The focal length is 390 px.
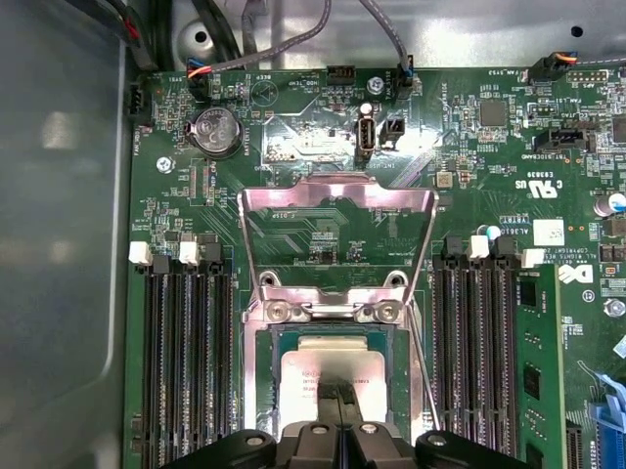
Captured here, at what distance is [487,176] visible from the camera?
169 millimetres

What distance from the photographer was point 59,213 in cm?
13.2

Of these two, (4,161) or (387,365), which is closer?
(4,161)

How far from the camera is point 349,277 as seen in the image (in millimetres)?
168

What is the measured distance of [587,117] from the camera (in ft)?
0.558

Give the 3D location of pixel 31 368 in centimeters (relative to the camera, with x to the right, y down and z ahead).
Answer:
(-8.8, 4.0, 11.9)

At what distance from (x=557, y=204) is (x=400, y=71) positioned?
3.52 inches

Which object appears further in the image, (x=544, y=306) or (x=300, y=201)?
(x=544, y=306)

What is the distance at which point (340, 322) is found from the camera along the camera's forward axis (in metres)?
0.162

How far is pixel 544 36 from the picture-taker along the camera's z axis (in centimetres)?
18.7

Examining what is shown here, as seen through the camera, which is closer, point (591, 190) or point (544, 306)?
point (544, 306)

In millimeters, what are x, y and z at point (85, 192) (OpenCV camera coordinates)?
(-87, -18, 146)

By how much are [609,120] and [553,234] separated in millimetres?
58

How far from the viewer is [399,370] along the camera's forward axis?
0.529 ft

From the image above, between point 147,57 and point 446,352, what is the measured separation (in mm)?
180

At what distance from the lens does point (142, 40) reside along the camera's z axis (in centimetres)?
16.3

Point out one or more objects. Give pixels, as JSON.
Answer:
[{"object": "cpu cover", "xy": [337, 195]}]

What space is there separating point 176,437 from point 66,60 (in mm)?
153
